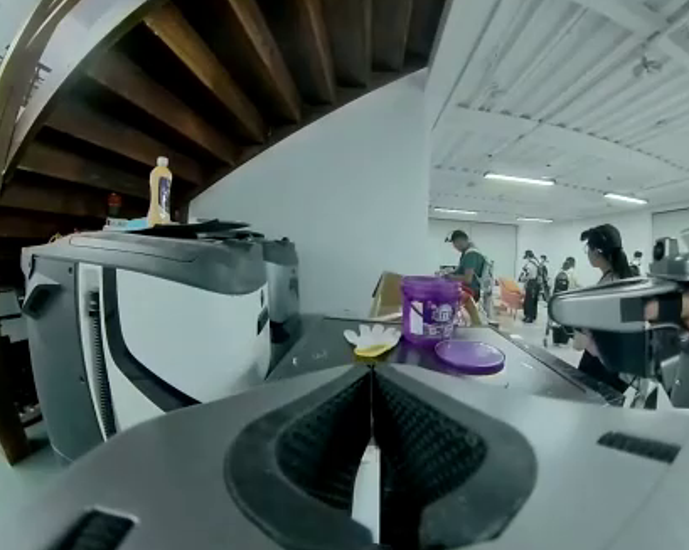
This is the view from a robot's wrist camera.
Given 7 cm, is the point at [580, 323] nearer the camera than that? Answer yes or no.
no
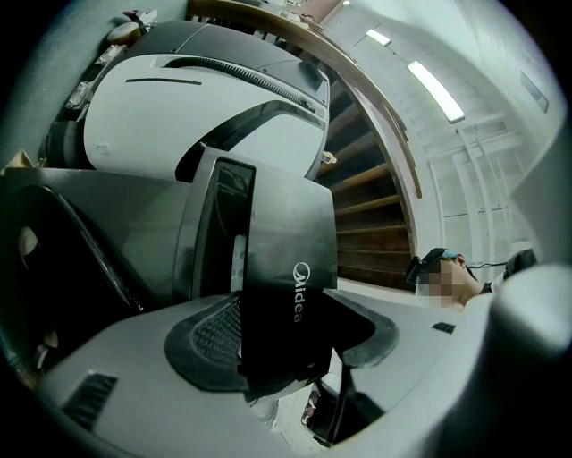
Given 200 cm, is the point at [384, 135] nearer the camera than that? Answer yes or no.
yes
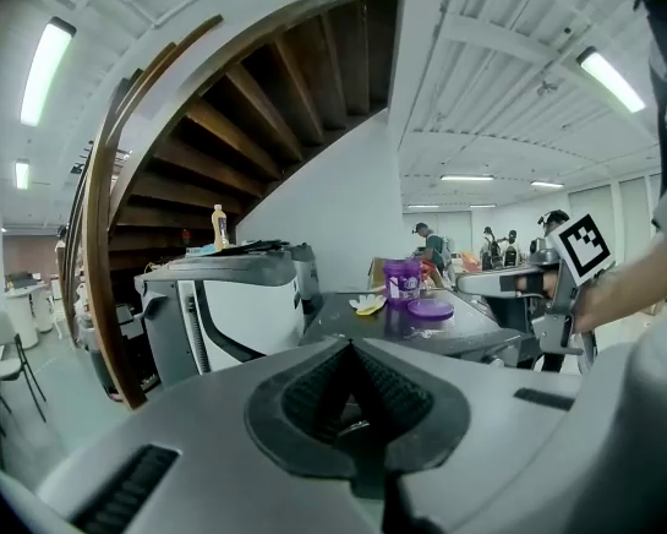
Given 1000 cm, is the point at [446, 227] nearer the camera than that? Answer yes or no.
yes
